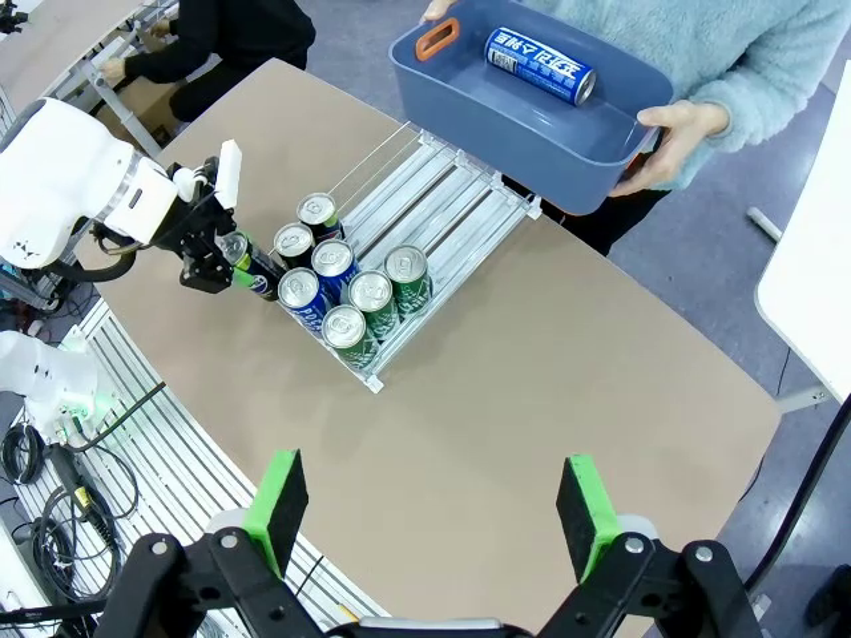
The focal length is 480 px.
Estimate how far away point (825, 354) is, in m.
0.620
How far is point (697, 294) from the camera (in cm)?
159.0
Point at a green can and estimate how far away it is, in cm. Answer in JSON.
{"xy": [347, 332], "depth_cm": 53.8}
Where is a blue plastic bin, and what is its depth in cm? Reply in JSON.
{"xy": [565, 152], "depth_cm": 42.3}
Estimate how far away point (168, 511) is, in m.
0.750
